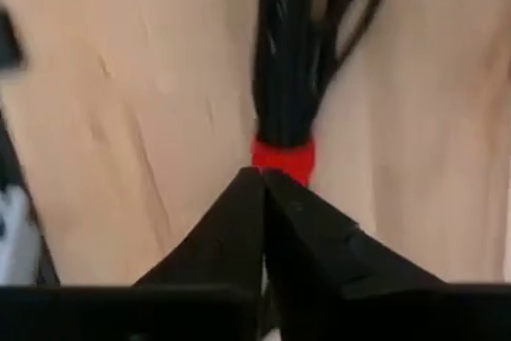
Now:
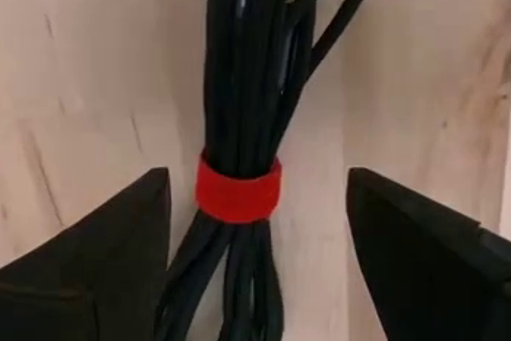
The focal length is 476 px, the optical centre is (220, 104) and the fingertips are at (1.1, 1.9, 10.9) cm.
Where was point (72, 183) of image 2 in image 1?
[160, 145]
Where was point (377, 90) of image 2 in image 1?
[396, 81]
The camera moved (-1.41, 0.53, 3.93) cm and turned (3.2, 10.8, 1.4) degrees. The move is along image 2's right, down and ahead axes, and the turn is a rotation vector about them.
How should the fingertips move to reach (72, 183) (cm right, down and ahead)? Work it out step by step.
Same point in image 1: (160, 145)
Lens distortion: small
Corrected for the turn = (160, 145) rotated by (-3.2, -10.8, -1.4) degrees = (66, 177)
Shift in x = 66 - 72 = -6 px, too small to triangulate
Depth ~ 14.3 cm
Right of the camera = (x - centre x) * depth / focal length = (72 - 220) * 14.3 / 476 = -4.4 cm
Down from the camera = (y - centre y) * depth / focal length = (183 - 104) * 14.3 / 476 = 2.4 cm
From the fingertips = (right, down, depth) - fingertips = (-4.4, 2.4, 14.3) - (1.1, 1.9, 10.9) = (-5.5, 0.5, 3.4) cm
Between the fingers? no
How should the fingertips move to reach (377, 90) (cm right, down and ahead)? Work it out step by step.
Same point in image 1: (396, 81)
Lens distortion: small
Corrected for the turn = (396, 81) rotated by (-3.2, -10.8, -1.4) degrees = (299, 105)
Shift in x = 299 - 377 = -78 px
Pixels from centre = 299 - 220 = 79 px
Depth = (focal length * move right - pixels from centre * move ahead) / shift = (476 * (-1.41) - 79 * 3.93) / (-78) = (-671.16 - 310.47) / (-78) = -981.63 / (-78) = 12.6 cm
Right of the camera = (x - centre x) * depth / focal length = (377 - 220) * 12.6 / 476 = 4.2 cm
Down from the camera = (y - centre y) * depth / focal length = (90 - 104) * 12.6 / 476 = -0.4 cm
From the fingertips = (right, down, depth) - fingertips = (4.2, -0.4, 12.6) - (1.1, 1.9, 10.9) = (3.1, -2.3, 1.7) cm
Between the fingers? no
